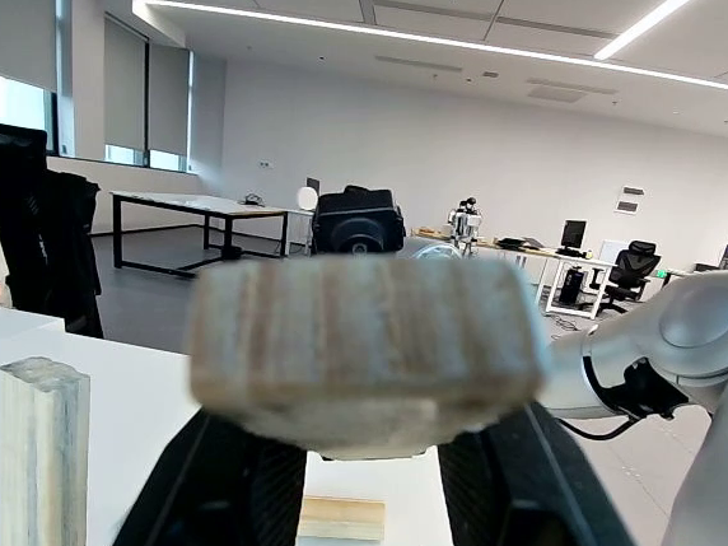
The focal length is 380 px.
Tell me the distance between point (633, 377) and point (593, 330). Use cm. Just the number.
4.7
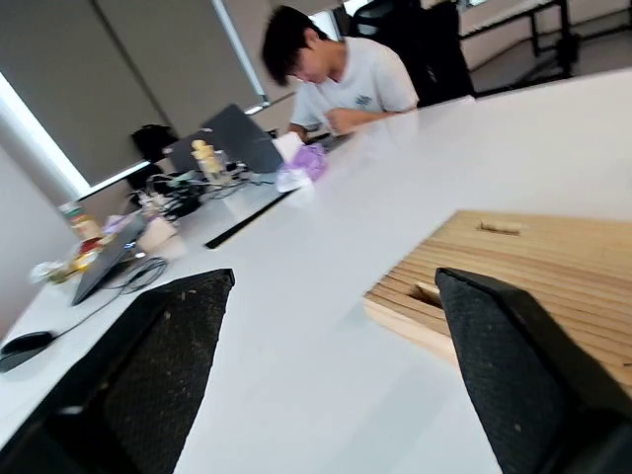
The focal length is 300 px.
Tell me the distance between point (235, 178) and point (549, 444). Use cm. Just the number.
124.4
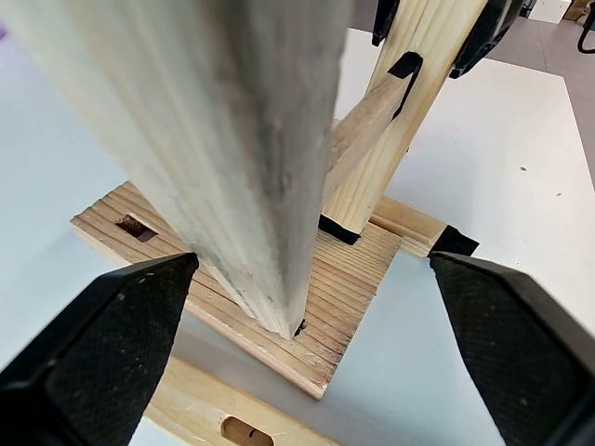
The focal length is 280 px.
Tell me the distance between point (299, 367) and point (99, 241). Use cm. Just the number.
16.4
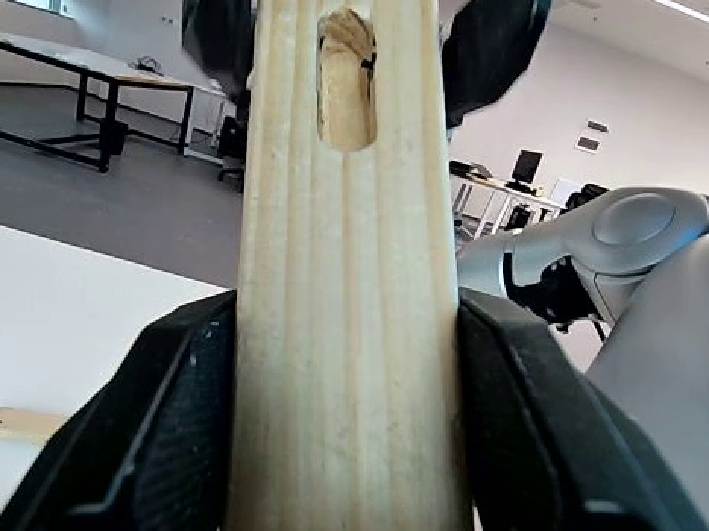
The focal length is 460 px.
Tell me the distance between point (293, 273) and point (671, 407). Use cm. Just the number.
18.2
